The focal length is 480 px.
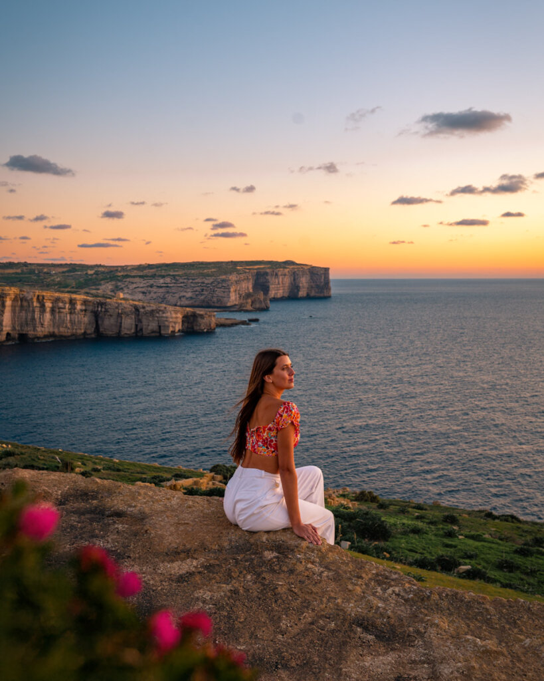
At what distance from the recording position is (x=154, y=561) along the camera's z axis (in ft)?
23.9

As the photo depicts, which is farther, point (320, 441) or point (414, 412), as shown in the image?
point (414, 412)

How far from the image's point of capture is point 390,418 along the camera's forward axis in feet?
177

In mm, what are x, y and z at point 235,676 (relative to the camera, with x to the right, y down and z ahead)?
(-156, 1432, 2039)

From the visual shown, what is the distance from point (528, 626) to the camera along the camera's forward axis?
658cm

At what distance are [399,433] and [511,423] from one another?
13696mm

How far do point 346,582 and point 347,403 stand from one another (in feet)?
177

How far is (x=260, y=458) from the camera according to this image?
7.46m

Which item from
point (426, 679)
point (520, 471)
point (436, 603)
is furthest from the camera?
point (520, 471)

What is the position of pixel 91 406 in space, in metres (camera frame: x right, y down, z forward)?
(-22.14, 8.10, 58.59)

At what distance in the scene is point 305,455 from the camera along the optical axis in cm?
4369

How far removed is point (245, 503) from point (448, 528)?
57.0ft

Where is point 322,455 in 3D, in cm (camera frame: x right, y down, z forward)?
(464, 1058, 4391)

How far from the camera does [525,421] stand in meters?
53.4

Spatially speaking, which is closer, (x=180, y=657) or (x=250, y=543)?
(x=180, y=657)

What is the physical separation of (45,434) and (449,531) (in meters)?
40.5

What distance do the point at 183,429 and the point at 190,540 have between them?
44259 millimetres

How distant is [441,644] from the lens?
19.3 feet

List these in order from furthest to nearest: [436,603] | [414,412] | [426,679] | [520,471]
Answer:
[414,412], [520,471], [436,603], [426,679]

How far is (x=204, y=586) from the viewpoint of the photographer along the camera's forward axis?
6676 mm

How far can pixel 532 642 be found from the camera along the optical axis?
6.16 m

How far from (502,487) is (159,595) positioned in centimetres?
3904

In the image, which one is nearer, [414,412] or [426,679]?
[426,679]
